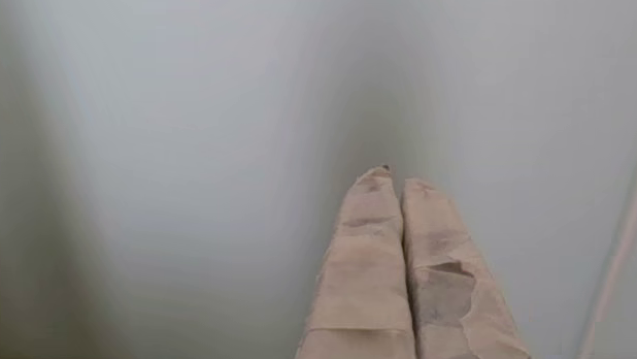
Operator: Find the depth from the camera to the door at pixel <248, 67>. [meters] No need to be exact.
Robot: 0.66 m.
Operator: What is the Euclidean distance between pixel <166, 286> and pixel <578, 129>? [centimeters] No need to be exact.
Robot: 51 cm.
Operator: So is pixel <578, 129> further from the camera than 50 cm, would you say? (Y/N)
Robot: Y.
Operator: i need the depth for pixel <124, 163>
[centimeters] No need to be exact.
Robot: 72 cm.
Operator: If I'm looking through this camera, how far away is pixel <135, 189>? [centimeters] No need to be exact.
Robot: 74 cm.
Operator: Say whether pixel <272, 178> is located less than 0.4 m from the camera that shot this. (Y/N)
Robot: N.
